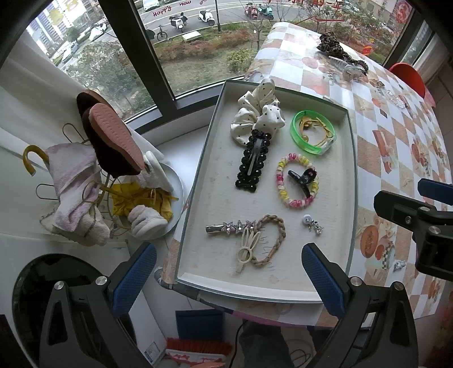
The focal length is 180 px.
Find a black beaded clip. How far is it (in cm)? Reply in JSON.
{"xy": [258, 142], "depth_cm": 21.9}
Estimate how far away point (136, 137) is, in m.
0.595
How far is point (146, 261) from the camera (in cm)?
9.3
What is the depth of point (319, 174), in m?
0.229
